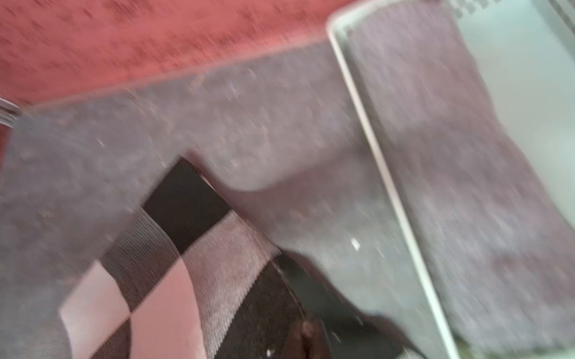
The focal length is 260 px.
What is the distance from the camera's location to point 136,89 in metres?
0.508

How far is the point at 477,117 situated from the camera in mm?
218

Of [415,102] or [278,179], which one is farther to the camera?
[278,179]

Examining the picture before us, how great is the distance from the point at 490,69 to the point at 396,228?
0.684 feet

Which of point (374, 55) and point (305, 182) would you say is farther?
point (305, 182)

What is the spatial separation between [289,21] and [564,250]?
39.1 cm

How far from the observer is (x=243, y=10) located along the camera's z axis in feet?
1.237

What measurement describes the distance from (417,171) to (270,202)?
0.627 ft

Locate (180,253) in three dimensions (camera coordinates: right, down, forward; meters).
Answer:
(-0.143, 0.094, 0.364)

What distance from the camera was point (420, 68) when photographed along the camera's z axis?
0.241 m

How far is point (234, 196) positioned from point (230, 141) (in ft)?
0.271

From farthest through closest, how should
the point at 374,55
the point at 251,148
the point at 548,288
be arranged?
the point at 251,148 → the point at 374,55 → the point at 548,288

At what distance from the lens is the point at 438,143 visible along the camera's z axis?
221 mm

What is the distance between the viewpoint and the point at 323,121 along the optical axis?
364 millimetres

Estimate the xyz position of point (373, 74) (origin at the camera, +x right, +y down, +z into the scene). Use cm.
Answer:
(8.6, -9.6, 26.1)

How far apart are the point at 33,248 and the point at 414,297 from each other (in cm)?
60.0

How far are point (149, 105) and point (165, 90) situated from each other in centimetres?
3.8

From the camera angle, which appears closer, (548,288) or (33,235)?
(548,288)

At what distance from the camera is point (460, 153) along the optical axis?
0.213m

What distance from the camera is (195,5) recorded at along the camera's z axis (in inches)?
14.52

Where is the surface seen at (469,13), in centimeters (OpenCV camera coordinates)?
(22.7, -19.2, 32.3)

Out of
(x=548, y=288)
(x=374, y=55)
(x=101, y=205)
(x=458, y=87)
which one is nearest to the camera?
(x=548, y=288)

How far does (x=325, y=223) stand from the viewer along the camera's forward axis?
32.2 centimetres
